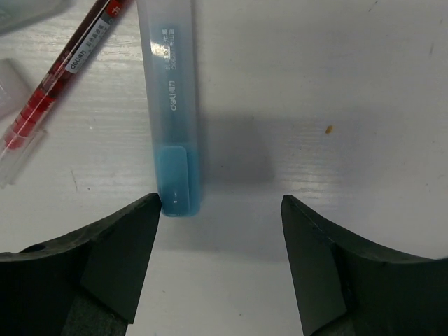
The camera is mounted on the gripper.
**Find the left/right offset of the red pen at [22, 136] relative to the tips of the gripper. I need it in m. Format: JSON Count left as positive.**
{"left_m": 0.105}

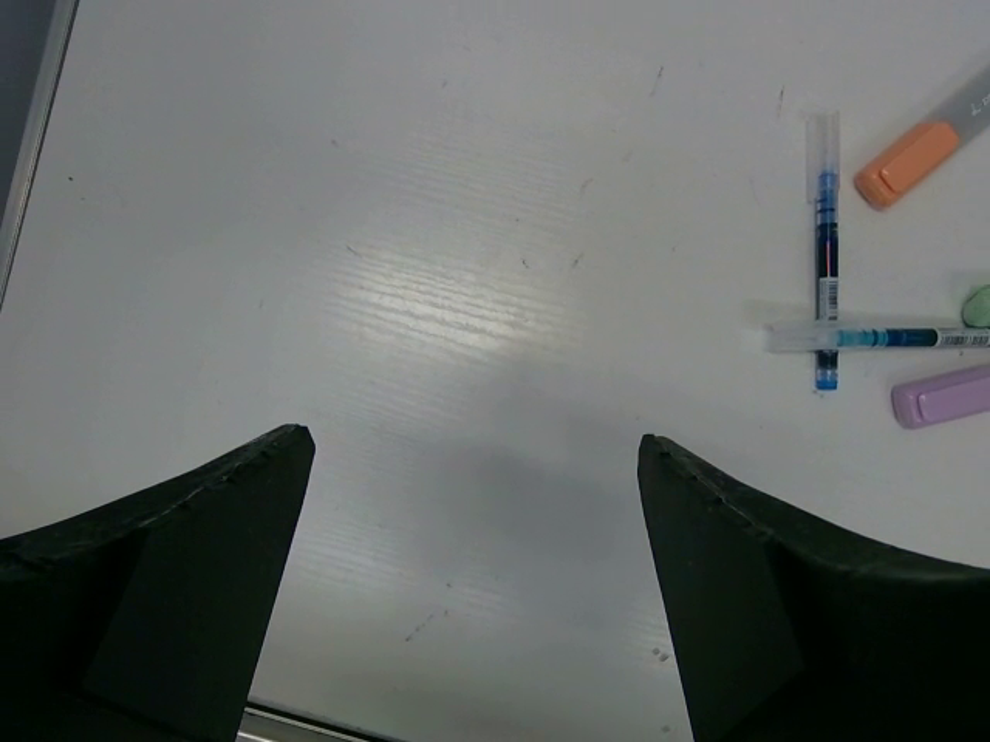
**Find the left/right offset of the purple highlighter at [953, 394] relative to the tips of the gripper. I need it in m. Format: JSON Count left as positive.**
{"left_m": -0.236}

